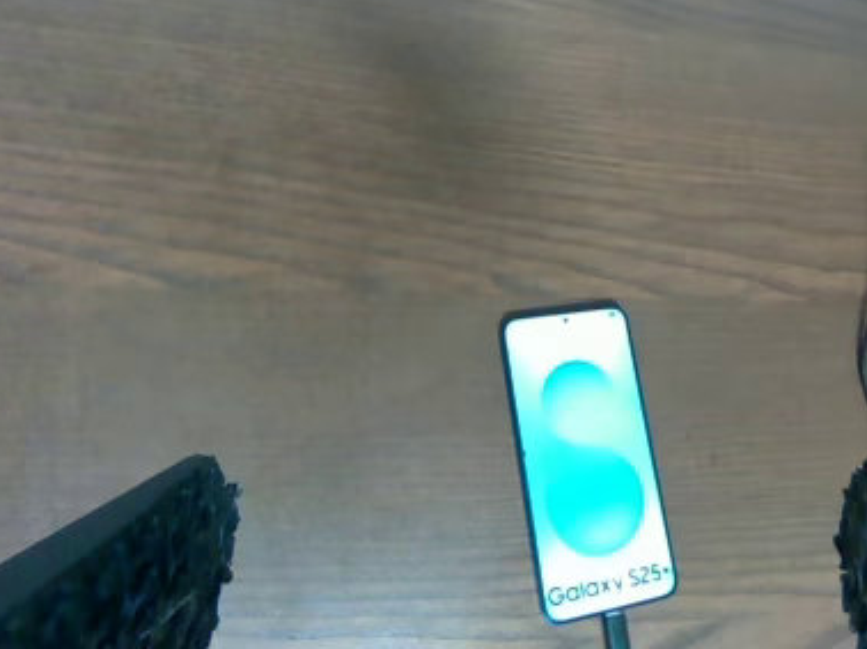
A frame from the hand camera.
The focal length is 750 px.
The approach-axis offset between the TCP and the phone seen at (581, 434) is 0.24 m.
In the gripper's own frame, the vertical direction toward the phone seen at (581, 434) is down.
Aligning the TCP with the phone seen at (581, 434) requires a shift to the right.
